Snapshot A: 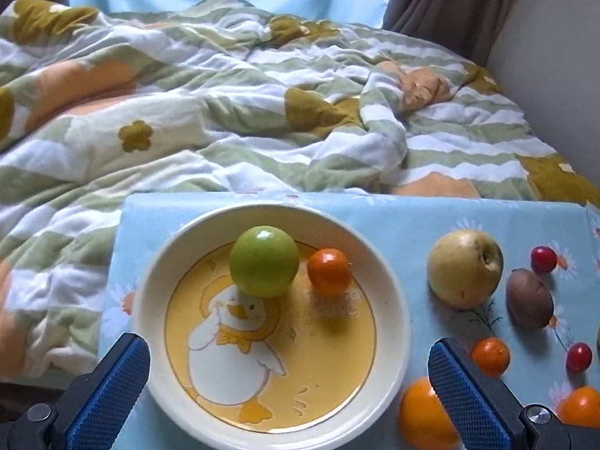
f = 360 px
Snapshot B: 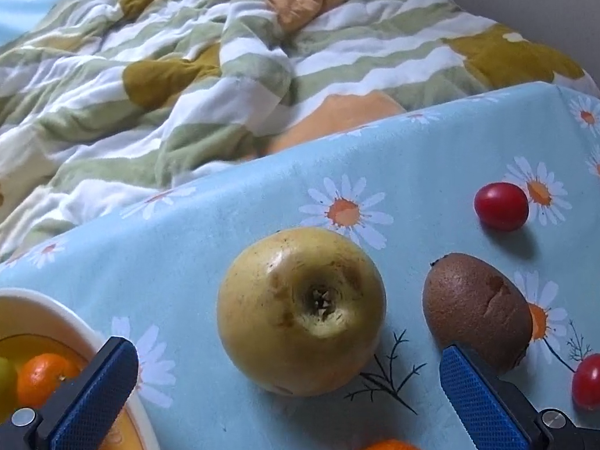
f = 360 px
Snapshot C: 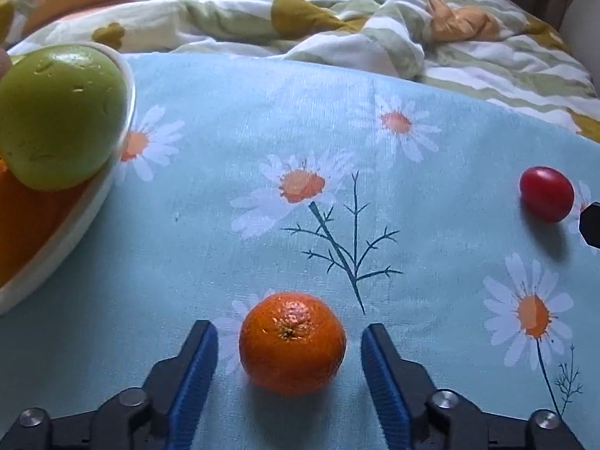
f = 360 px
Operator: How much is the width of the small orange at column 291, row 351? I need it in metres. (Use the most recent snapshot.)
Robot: 0.035
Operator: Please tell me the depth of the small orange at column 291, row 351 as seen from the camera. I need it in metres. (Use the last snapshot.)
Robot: 0.105
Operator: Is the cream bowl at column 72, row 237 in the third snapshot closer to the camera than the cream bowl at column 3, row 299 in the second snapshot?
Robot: Yes
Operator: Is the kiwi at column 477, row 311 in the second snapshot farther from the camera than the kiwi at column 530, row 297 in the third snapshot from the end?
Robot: No
